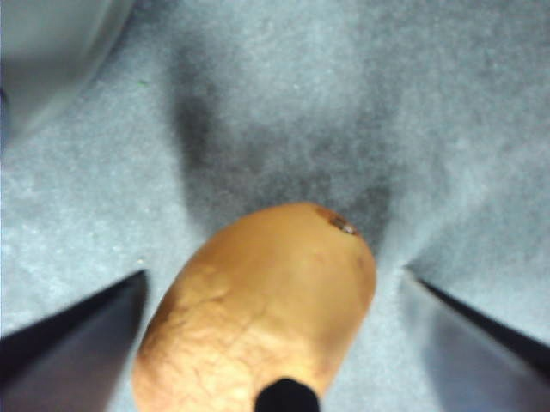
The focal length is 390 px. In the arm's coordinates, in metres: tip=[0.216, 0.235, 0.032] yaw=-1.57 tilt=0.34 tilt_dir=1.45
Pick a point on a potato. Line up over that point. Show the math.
Potato: pixel (259, 300)
Where the gripper would land: (284, 297)
Gap right in the picture ≈ -0.001 m
Gap up in the picture ≈ 0.011 m
Picture right, in the arm's axes = (cos(yaw), sin(yaw)) = (cos(-1.57), sin(-1.57)) = (0.001, -1.000)
Picture up, in the arm's axes = (-sin(yaw), cos(yaw)) = (1.000, 0.001)
Move = gap right × picture right + gap up × picture up = -0.001 × (0.001, -1.000) + 0.011 × (1.000, 0.001) = (0.011, 0.001) m
New position = tip + move = (0.216, 0.235) + (0.011, 0.001) = (0.227, 0.236) m
Distance to move = √(0.011² + 0.001²) = 0.011 m
Lined up already (within 0.02 m)? 0.011 < 0.02, so yes
